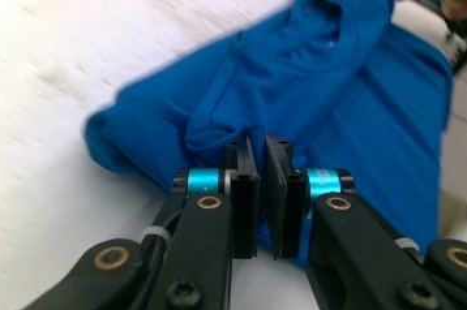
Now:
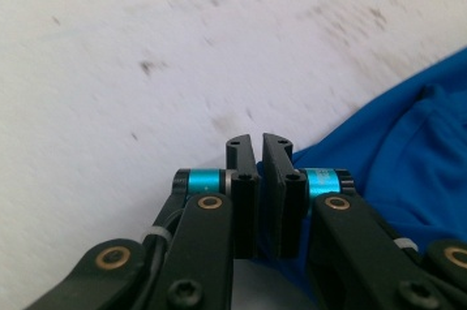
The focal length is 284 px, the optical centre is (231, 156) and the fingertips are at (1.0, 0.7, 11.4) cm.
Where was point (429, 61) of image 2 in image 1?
[243, 15]
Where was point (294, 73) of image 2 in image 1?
[122, 31]
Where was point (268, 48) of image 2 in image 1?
[94, 13]
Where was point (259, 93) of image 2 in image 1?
[89, 51]
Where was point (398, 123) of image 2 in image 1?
[223, 62]
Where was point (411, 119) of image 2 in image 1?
[231, 55]
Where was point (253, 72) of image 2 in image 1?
[81, 33]
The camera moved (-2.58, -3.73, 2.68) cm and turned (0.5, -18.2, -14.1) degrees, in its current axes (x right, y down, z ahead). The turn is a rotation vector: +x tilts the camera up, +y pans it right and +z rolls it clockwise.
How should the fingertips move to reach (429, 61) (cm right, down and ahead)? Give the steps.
In image 1: (243, 15)
Lens distortion: small
Without the rotation = (243, 15) rotated by (-0.5, 18.2, 14.1) degrees = (375, 25)
Disparity in x = 375 - 429 = -54 px
Pixels from centre = 375 - 231 = 144 px
Depth = (focal length * move right - pixels from centre * move ahead) / disparity = (284 * (-2.58) - 144 * 2.68) / (-54) = (-732.72 - 385.92) / (-54) = -1118.64 / (-54) = 20.7 cm
Right of the camera ~ 14.7 cm
Down from the camera ~ -7.0 cm
From the fingertips = (right, down, depth) - fingertips = (14.7, -7.0, 20.7) - (1.0, 0.7, 11.4) = (13.7, -7.7, 9.3) cm
Between the fingers? no
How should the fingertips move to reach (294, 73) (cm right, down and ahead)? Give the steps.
In image 1: (122, 31)
Lens distortion: small
Without the rotation = (122, 31) rotated by (-0.5, 18.2, 14.1) degrees = (247, 29)
Disparity in x = 247 - 294 = -47 px
Pixels from centre = 247 - 231 = 16 px
Depth = (focal length * move right - pixels from centre * move ahead) / disparity = (284 * (-2.58) - 16 * 2.68) / (-47) = (-732.72 - 42.88) / (-47) = -775.6 / (-47) = 16.5 cm
Right of the camera = (x - centre x) * depth / focal length = (294 - 231) * 16.5 / 284 = 3.7 cm
Down from the camera = (y - centre y) * depth / focal length = (73 - 156) * 16.5 / 284 = -4.8 cm
From the fingertips = (right, down, depth) - fingertips = (3.7, -4.8, 16.5) - (1.0, 0.7, 11.4) = (2.7, -5.5, 5.1) cm
Between the fingers? no
